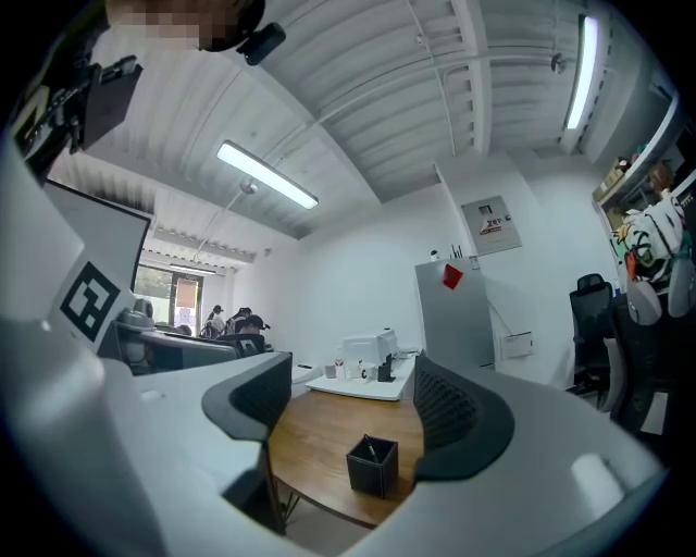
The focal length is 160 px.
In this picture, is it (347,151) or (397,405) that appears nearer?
(397,405)

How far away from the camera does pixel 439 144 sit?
1.388 metres

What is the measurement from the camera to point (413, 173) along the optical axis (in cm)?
183.4

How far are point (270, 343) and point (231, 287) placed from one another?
105.67 inches

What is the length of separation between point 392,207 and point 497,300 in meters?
1.626

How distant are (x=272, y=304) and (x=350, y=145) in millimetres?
3011

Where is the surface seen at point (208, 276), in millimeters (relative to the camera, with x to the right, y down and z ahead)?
(-4376, 6, 4120)

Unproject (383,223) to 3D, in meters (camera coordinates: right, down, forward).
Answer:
(0.431, -0.700, 2.082)

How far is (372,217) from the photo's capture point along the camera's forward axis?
7.191 ft

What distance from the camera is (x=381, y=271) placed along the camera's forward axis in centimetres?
197.7

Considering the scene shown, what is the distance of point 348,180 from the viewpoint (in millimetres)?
1919

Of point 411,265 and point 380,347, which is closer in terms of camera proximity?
point 380,347

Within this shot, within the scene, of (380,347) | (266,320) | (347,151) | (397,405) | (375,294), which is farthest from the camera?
(266,320)

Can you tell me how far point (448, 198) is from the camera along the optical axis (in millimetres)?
1613

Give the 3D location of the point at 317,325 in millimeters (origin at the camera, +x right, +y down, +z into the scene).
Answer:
(-507, 743, 2394)

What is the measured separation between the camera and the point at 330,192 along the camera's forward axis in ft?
6.886

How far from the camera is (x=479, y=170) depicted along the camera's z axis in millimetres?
1321

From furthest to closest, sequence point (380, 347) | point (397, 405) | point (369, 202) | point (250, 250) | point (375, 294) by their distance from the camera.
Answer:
point (250, 250) → point (369, 202) → point (375, 294) → point (380, 347) → point (397, 405)

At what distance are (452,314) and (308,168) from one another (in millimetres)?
2068

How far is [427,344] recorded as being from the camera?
1.054 metres

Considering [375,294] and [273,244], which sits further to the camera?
[273,244]

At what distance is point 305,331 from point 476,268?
2.418 metres

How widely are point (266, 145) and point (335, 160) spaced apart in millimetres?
757
